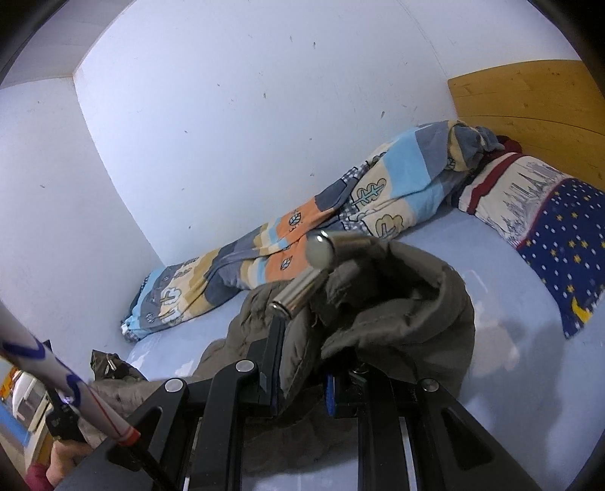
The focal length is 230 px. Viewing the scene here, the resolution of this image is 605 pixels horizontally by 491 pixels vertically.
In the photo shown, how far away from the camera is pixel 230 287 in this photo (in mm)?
815

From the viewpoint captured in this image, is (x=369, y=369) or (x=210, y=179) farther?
(x=210, y=179)

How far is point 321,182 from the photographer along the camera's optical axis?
1.06 m

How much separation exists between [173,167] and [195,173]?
0.488 feet

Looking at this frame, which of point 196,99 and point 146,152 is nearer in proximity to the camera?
point 196,99

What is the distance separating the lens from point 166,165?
1059 mm

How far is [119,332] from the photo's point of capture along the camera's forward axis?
2.915 ft

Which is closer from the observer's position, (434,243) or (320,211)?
(434,243)

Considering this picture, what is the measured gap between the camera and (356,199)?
2.306 feet

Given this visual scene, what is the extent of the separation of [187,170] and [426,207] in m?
1.12

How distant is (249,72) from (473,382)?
129.2cm

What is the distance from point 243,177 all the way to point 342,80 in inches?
26.63

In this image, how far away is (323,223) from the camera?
745mm

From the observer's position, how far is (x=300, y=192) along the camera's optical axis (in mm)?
1095

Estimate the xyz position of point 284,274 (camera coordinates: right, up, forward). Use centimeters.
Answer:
(-4.0, -4.1, 68.7)

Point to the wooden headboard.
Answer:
[529, 110]

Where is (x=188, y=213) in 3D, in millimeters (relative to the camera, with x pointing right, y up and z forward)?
(-619, 266, 1195)

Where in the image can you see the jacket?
[397,314]

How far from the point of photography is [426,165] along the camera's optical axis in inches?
20.96
